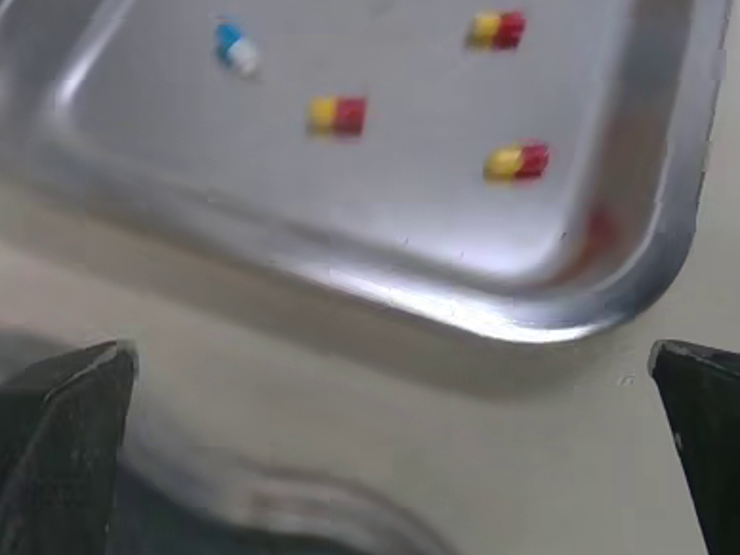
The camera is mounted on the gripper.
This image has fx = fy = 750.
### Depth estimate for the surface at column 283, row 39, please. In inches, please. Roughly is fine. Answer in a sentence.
From the lens, the surface at column 283, row 39 is about 10in away.

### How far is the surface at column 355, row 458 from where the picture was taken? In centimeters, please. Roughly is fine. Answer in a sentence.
The camera sees the surface at column 355, row 458 at a depth of 18cm.

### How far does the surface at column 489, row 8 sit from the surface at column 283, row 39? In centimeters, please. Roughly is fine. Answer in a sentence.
The distance separating the surface at column 283, row 39 and the surface at column 489, row 8 is roughly 7cm.

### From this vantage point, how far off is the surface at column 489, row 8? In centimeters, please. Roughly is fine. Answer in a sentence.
In this image, the depth of the surface at column 489, row 8 is roughly 25cm.

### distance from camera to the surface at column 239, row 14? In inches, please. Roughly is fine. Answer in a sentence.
The camera is separated from the surface at column 239, row 14 by 10in.

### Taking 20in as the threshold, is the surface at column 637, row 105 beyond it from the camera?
No.

